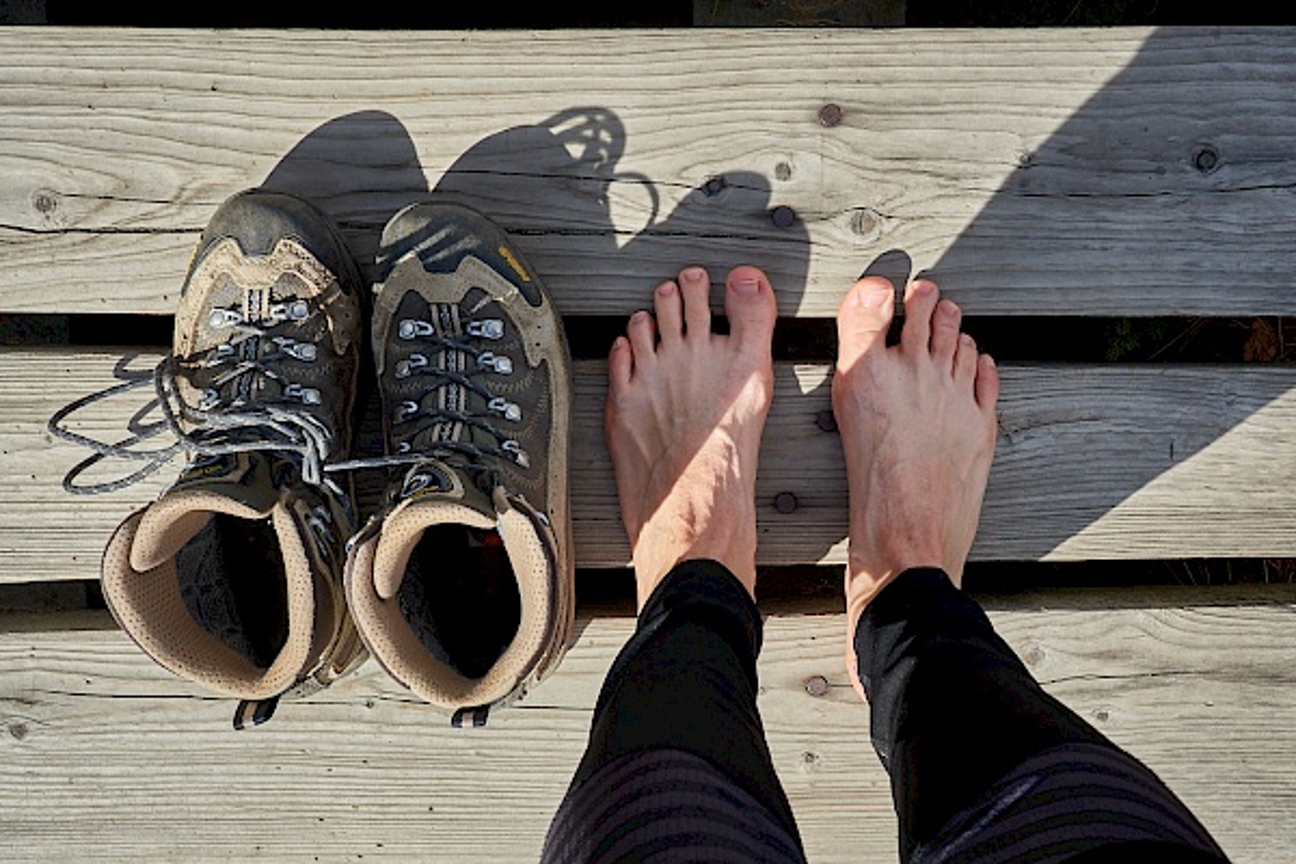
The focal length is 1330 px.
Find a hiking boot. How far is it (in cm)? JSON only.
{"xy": [251, 463], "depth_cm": 69.4}
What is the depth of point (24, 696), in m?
0.767
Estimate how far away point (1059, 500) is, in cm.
76.3
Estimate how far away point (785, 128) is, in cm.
73.2
